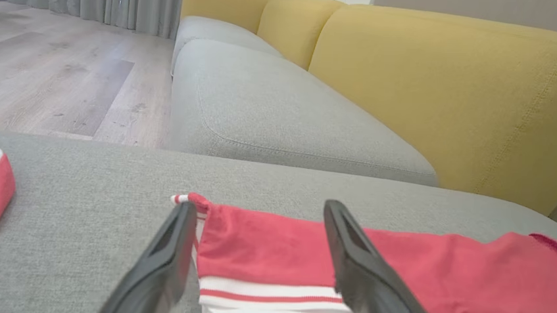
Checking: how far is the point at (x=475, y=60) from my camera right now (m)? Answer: 0.776 meters
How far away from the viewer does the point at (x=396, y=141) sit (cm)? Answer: 77.3 centimeters
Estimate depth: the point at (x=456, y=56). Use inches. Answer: 32.6 inches
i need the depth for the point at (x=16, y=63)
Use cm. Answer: 147.9 centimeters
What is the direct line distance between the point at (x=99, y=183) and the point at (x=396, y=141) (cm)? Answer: 67.1 centimeters
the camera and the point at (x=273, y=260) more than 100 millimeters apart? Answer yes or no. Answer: yes
